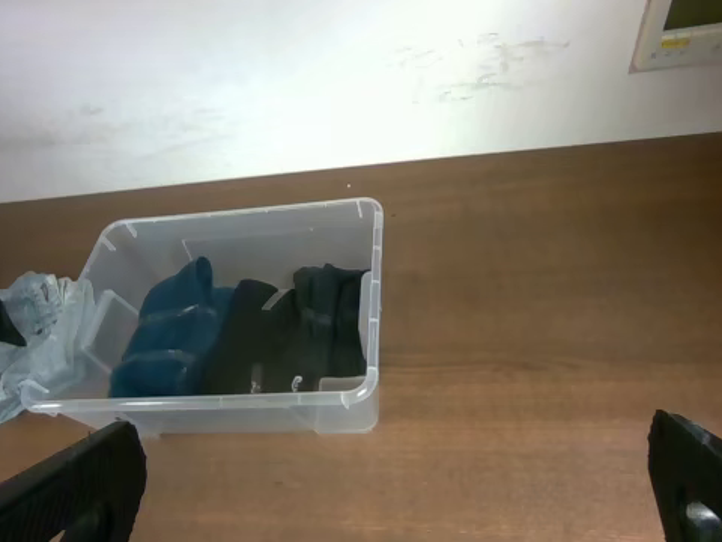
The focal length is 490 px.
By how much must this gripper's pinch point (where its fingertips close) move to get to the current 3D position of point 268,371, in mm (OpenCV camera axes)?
(-111, 84, 485)

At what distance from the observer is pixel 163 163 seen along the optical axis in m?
0.910

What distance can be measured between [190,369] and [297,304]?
0.500 ft

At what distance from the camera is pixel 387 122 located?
32.24 inches

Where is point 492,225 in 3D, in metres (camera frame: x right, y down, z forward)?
(0.204, -0.071, 0.748)

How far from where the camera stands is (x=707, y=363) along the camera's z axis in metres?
0.557

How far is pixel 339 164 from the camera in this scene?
2.928 feet

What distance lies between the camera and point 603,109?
775 mm

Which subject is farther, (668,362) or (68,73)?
(68,73)

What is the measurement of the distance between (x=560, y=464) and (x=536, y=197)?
415 millimetres

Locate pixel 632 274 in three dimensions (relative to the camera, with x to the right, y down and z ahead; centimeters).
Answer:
(36.9, 0.5, 65.0)

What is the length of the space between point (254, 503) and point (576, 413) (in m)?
0.377

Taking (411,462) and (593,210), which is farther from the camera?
(593,210)

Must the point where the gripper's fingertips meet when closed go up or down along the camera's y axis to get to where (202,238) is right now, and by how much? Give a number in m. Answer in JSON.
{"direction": "up", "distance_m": 0.080}

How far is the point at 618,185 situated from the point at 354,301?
469 mm

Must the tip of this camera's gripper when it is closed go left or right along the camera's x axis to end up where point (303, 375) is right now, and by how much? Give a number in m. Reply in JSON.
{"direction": "left", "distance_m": 0.071}

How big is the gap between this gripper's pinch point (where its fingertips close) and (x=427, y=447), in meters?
0.492

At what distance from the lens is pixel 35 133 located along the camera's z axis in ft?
2.856

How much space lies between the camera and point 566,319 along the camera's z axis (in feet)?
2.044

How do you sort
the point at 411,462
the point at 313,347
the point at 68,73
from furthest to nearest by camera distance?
the point at 68,73 > the point at 313,347 > the point at 411,462

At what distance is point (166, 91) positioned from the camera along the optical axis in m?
0.794

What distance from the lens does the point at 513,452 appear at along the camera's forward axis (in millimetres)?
532

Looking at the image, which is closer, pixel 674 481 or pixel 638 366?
pixel 674 481

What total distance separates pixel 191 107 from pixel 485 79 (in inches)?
18.86

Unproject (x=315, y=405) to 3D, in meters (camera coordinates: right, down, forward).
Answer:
(-0.044, 0.131, 0.478)

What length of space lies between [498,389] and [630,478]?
6.33 inches

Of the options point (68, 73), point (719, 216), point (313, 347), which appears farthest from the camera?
point (68, 73)
